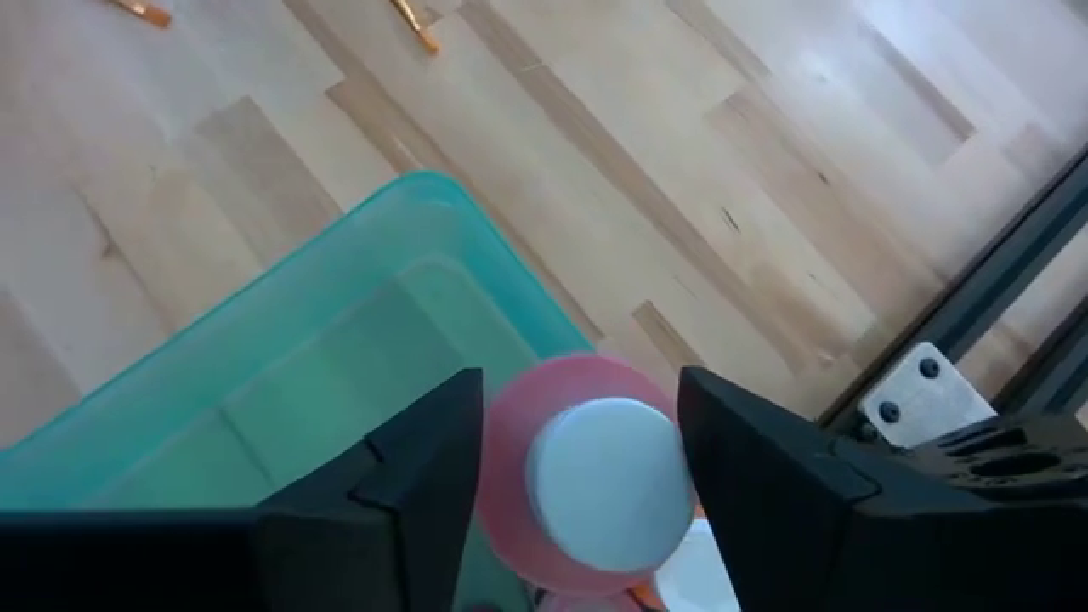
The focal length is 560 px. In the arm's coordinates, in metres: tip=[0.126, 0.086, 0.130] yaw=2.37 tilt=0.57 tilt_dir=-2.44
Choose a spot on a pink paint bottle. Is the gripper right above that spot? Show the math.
Pink paint bottle: at (509, 509)
Going straight down, the gripper lands at: (594, 396)
Error right in the picture: about -0.017 m
Error up in the picture: about -0.022 m
Picture right, in the arm's axes = (cos(yaw), sin(yaw)) = (cos(2.37), sin(2.37)) = (-0.717, 0.697)
Picture up, in the arm's axes = (-sin(yaw), cos(yaw)) = (-0.697, -0.717)
Move = error right * picture right + error up * picture up = -0.017 * (-0.717, 0.697) + (-0.022) * (-0.697, -0.717) = (0.028, 0.004) m
Goal = tip + move = (0.126, 0.086) + (0.028, 0.004) = (0.154, 0.090) m
Length of the move = sqrt(0.028^2 + 0.004^2) = 0.028 m
Lined up (within 0.02 m)? 0.028 >= 0.02, so no
